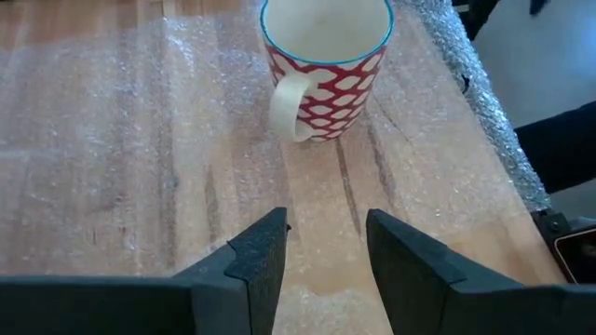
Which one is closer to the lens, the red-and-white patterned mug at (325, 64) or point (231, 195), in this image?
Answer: The red-and-white patterned mug at (325, 64)
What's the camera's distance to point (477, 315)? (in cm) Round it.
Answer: 5 cm
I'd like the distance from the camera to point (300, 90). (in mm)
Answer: 189 mm
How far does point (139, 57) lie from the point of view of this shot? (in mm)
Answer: 320 mm
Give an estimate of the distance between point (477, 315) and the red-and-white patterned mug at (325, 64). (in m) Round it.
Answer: 0.15 m
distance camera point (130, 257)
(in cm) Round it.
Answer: 23 cm
